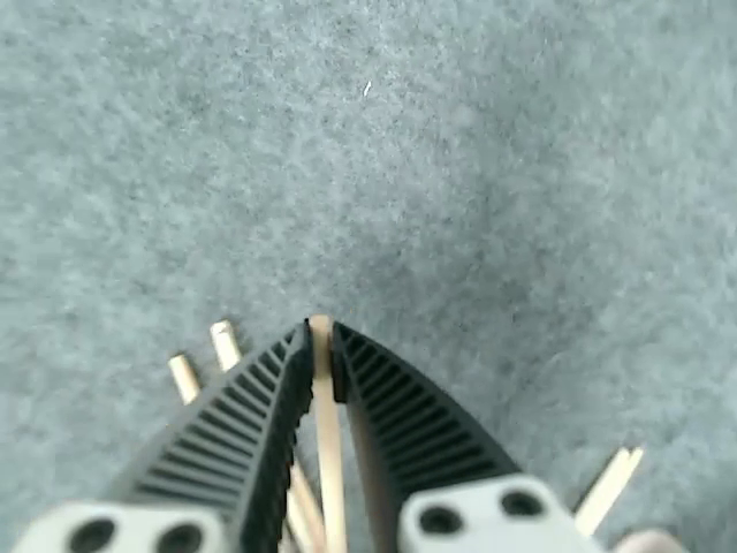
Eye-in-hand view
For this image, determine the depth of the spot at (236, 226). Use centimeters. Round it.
17 cm

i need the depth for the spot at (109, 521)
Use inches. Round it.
3 in

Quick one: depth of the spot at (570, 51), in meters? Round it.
0.19 m

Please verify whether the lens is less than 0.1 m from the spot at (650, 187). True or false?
false

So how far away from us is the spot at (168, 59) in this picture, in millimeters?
164 mm

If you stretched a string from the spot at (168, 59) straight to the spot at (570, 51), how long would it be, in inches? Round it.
6 in

